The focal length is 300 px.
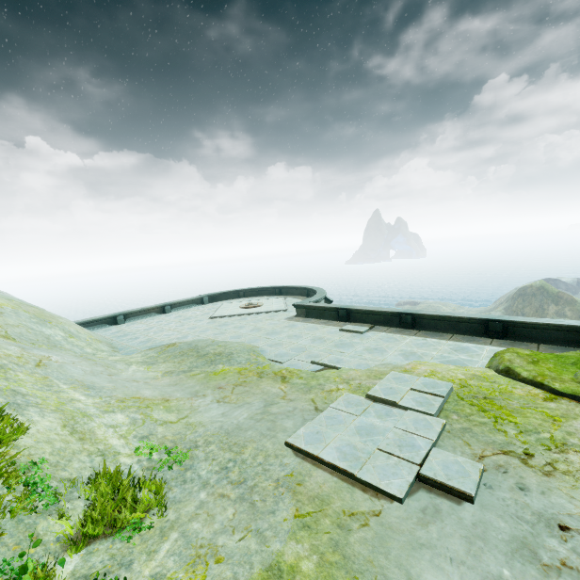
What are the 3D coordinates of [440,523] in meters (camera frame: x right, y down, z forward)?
(2.12, 3.30, 4.28)

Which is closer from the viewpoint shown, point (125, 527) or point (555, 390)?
point (125, 527)

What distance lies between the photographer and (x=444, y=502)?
15.1 feet

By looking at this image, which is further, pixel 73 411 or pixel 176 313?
pixel 176 313

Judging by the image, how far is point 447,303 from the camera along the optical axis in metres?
58.9

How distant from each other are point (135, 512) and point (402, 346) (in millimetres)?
10911

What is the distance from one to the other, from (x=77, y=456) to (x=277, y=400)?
4.37 metres

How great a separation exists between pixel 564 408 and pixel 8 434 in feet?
34.6

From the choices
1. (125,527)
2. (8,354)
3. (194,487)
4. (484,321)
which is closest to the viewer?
(125,527)

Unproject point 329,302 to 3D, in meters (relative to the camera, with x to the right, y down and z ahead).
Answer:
(3.01, 1.04, 23.16)

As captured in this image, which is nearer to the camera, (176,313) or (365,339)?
(365,339)

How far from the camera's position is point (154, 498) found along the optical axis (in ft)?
16.3

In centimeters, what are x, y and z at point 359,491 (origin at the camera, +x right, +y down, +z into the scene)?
(112, 328, 490)

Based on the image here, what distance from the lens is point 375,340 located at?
546 inches

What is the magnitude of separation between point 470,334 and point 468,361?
305cm

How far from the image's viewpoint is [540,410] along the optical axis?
6.55 meters

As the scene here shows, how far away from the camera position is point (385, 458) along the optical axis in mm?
5419

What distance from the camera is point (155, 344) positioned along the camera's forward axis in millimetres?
16585

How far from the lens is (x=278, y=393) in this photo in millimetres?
8506

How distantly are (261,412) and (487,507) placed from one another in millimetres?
4751

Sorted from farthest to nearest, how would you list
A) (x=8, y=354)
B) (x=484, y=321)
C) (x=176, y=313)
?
(x=176, y=313) > (x=484, y=321) > (x=8, y=354)

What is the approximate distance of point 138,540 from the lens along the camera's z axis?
4244 millimetres

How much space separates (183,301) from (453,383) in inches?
904
